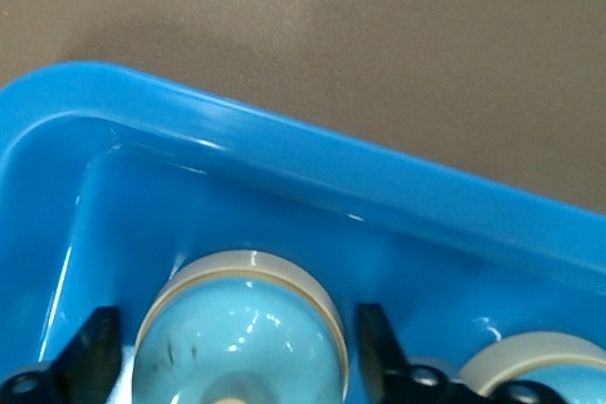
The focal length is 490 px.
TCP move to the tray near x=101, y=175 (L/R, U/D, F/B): 42 millimeters left, 51 millimeters up, 7 millimeters back
